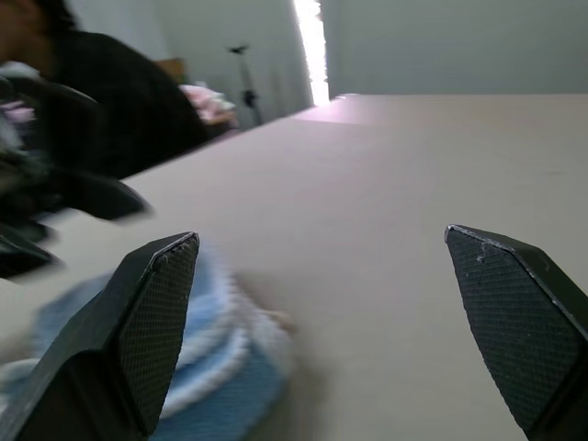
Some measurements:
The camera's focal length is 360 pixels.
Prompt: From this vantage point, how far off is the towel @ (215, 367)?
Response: About 16.2 cm from the camera.

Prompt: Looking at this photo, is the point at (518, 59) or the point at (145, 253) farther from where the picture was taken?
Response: The point at (518, 59) is more distant.

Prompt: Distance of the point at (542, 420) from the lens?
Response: I'd say 6.4 cm.

